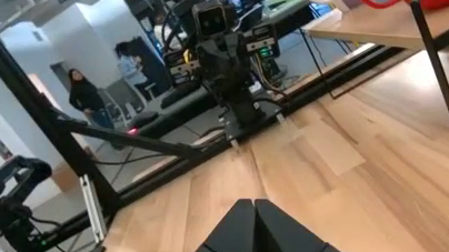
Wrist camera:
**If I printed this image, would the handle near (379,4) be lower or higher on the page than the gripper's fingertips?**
higher

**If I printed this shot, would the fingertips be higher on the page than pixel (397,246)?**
yes

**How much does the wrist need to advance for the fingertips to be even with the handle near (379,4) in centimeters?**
26.8 centimeters

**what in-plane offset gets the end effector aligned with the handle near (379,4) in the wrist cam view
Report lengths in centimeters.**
right by 13.6 centimeters, up by 6.6 centimeters

